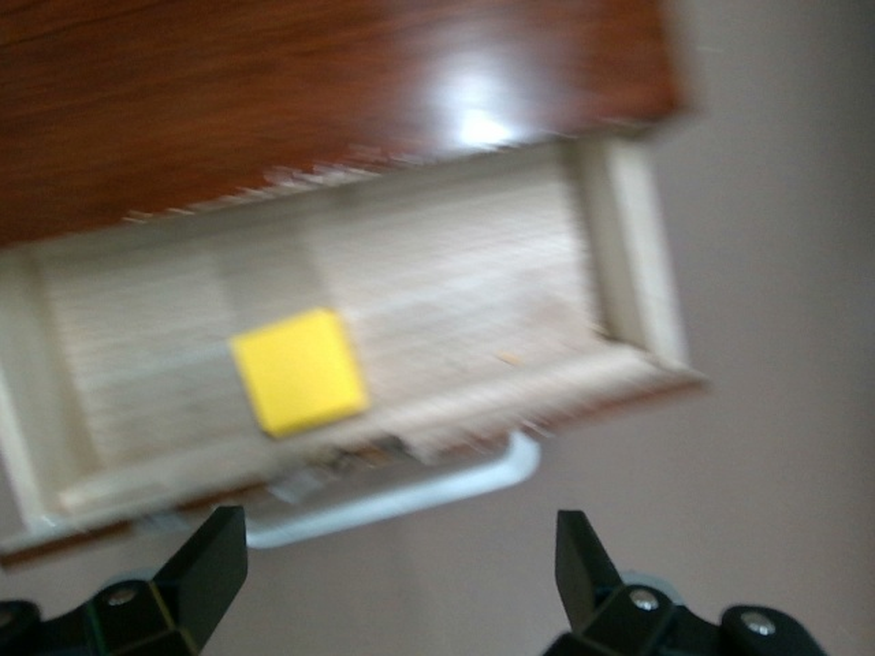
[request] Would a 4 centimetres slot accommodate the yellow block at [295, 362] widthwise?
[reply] no
